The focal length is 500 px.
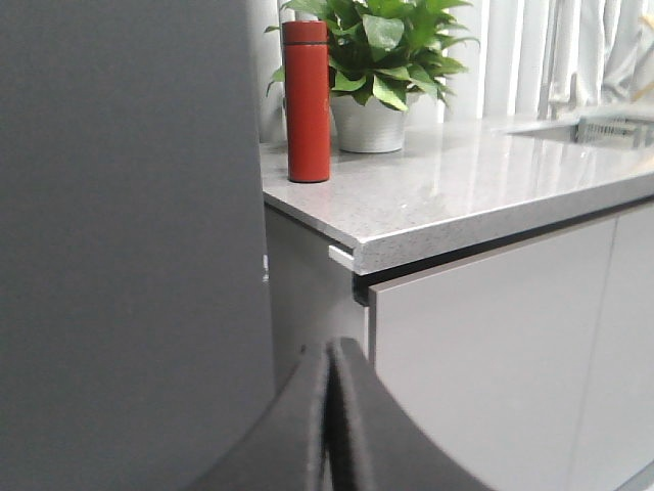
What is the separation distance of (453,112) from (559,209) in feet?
3.11

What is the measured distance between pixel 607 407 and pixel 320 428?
127.1 centimetres

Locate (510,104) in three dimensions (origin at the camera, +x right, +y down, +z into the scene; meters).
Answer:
(0.619, -0.448, 1.736)

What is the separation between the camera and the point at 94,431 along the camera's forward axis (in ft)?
1.43

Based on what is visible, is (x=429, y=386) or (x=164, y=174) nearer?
(x=164, y=174)

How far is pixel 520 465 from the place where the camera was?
963mm

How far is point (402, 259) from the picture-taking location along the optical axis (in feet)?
2.11

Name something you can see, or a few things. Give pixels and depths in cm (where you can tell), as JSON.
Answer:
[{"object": "red flask", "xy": [307, 100], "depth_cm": 81.5}, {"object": "potted plant", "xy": [373, 61], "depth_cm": 93.8}, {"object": "countertop", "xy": [459, 194]}]

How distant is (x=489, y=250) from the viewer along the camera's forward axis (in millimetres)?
749

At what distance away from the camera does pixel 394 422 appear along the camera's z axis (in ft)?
0.26

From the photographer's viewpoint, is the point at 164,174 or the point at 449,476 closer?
the point at 449,476

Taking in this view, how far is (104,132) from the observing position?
1.246 ft

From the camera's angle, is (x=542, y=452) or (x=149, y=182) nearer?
(x=149, y=182)

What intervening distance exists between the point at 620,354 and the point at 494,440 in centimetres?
40.9

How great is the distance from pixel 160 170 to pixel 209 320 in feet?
0.48

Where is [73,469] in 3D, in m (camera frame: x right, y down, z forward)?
(-0.222, 0.201, 0.434)

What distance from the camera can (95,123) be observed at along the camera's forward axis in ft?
1.23

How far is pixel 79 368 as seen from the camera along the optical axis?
0.41m
